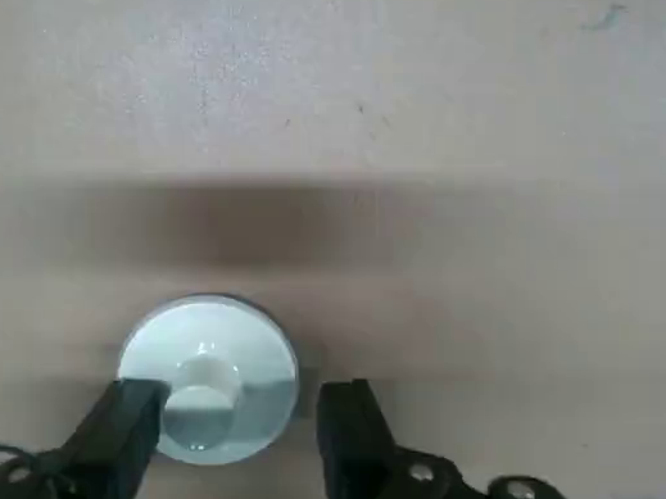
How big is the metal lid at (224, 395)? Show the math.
Real span ≈ 5.5 cm
Edges: (171, 302), (256, 451)
Span in pixels = √((256 − 171)² + (451 − 302)²) = 172 px
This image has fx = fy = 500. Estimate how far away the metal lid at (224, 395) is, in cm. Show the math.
Distance = focal length × real span / span in pixels = 500 × 5.5 / 172 = 16.0 cm
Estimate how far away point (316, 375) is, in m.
0.173
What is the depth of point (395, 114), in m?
0.157
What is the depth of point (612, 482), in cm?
18.3
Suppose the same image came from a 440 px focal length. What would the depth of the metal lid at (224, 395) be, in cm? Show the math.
Distance = focal length × real span / span in pixels = 440 × 5.5 / 172 = 14.1 cm
